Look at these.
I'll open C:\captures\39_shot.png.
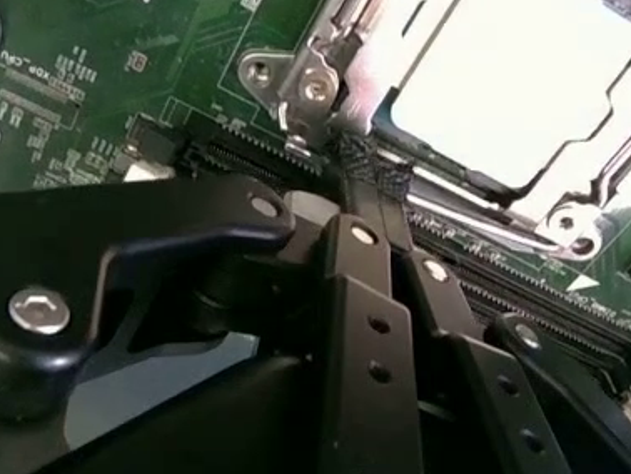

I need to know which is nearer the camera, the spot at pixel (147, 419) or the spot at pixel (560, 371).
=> The spot at pixel (147, 419)
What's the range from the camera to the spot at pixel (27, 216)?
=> 8.5 centimeters
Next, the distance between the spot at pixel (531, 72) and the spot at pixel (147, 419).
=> 10.9 centimeters
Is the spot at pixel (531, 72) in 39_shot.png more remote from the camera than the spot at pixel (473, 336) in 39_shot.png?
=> Yes
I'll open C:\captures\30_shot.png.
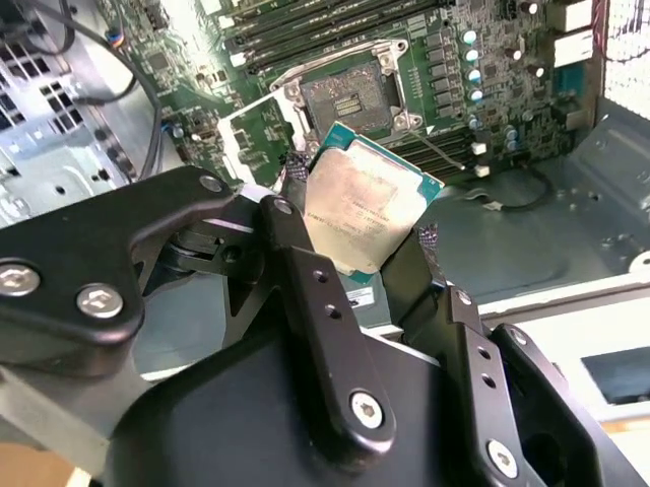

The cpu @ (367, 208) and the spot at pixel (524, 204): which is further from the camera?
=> The spot at pixel (524, 204)
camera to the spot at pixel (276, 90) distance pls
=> 29.5 centimeters
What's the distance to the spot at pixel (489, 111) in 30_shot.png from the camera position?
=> 30.3 centimeters
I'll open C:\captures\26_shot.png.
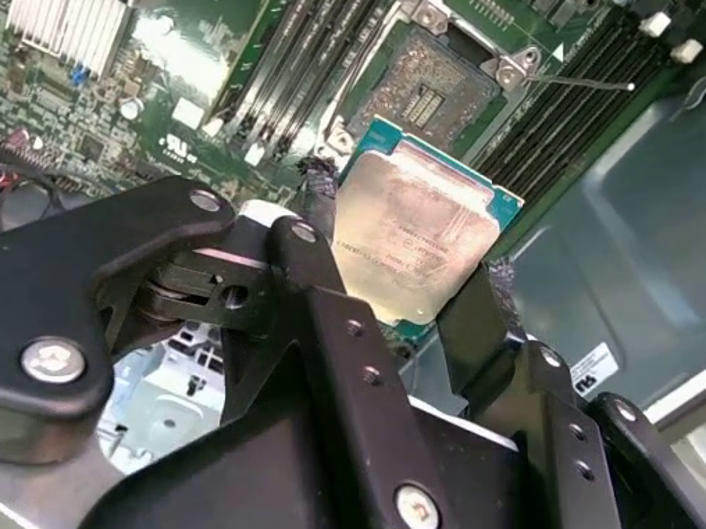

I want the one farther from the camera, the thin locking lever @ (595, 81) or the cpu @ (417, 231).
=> The thin locking lever
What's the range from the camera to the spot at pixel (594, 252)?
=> 25.3 centimeters
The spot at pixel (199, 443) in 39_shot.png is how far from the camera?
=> 7.1 centimeters
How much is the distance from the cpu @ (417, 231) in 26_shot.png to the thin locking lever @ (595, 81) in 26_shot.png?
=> 17.3 centimeters
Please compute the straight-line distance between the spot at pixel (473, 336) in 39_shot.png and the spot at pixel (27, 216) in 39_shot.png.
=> 7.1 centimeters
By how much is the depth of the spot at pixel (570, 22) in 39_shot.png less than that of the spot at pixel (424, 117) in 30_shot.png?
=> 17.2 centimeters
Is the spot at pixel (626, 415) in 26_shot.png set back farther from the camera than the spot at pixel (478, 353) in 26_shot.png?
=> No
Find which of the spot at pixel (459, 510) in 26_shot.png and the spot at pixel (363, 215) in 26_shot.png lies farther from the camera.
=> The spot at pixel (363, 215) in 26_shot.png
